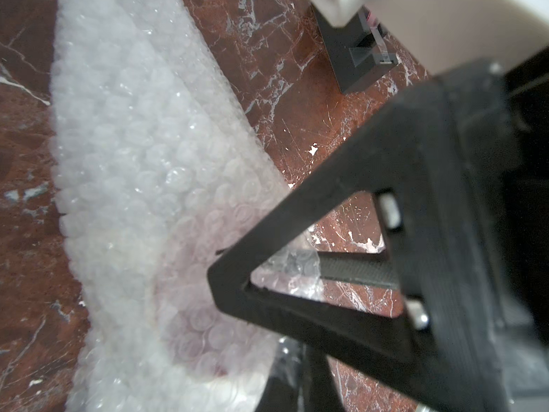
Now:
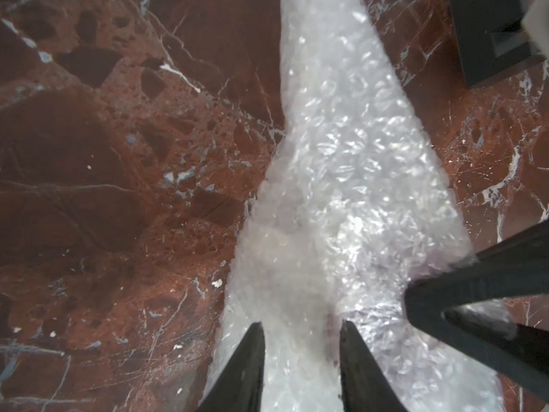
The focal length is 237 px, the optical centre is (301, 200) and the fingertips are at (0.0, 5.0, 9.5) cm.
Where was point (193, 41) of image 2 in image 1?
[36, 53]
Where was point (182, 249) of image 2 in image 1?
[35, 272]
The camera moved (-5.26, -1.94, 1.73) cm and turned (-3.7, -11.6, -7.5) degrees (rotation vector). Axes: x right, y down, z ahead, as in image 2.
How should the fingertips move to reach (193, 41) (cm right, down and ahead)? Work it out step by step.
Same point in image 1: (36, 53)
Lens distortion: small
Without the rotation = (36, 53) rotated by (3.7, 11.6, 7.5) degrees = (135, 32)
Parallax in x = 135 - 193 = -58 px
Pixels from centre = 135 - 301 = -166 px
Depth = (focal length * move right - pixels from centre * move ahead) / parallax = (237 * (-5.26) - (-166) * 1.73) / (-58) = (-1246.62 - (-287.18)) / (-58) = -959.44 / (-58) = 16.5 cm
Right of the camera: about -7.6 cm
Down from the camera: about -10.3 cm
From the fingertips = (right, down, depth) - fingertips = (-7.6, -10.3, 16.5) - (0.0, 5.0, 9.5) = (-7.6, -15.3, 7.0) cm
Would the fingertips close on that exact spot? no
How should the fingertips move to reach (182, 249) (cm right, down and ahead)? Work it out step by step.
Same point in image 1: (35, 272)
Lens distortion: small
Without the rotation = (35, 272) rotated by (3.7, 11.6, 7.5) degrees = (122, 219)
Parallax in x = 122 - 182 = -60 px
Pixels from centre = 122 - 301 = -179 px
Depth = (focal length * move right - pixels from centre * move ahead) / parallax = (237 * (-5.26) - (-179) * 1.73) / (-60) = (-1246.62 - (-309.67)) / (-60) = -936.95 / (-60) = 15.6 cm
Right of the camera: about -7.8 cm
Down from the camera: about 3.0 cm
From the fingertips = (right, down, depth) - fingertips = (-7.8, 3.0, 15.6) - (0.0, 5.0, 9.5) = (-7.8, -2.0, 6.1) cm
Would the fingertips close on that exact spot? no
